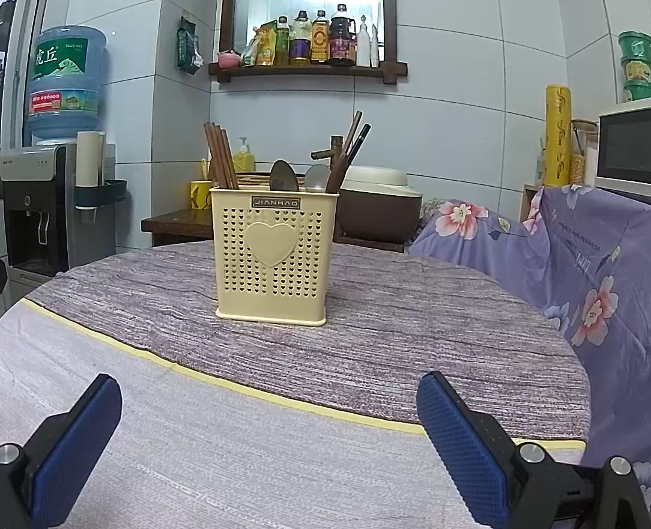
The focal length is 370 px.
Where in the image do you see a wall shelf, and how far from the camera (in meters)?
(310,71), 1.244 meters

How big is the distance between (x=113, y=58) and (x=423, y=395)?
1.38 metres

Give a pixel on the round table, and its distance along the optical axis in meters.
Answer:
(208, 484), 0.190 meters

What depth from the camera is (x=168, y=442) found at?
219 millimetres

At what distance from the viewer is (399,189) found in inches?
35.47

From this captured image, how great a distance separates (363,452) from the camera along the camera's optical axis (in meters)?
0.23

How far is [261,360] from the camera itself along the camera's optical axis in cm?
34.5

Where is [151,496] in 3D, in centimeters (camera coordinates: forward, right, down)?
(17.0, -9.8, 13.9)

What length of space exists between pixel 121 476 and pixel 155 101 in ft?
3.80

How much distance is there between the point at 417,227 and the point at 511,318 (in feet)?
1.72

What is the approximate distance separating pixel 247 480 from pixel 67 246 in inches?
40.71

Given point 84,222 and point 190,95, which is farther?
point 190,95

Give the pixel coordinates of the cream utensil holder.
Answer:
(272, 259)

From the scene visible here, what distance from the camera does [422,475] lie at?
0.702ft

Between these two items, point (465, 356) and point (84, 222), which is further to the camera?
point (84, 222)

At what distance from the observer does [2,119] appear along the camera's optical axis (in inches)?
33.34

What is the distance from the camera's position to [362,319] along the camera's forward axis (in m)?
0.46

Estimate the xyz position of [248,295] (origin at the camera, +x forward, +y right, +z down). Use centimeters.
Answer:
(42.3, -8.9, 3.6)

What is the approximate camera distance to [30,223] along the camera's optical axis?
90.5cm
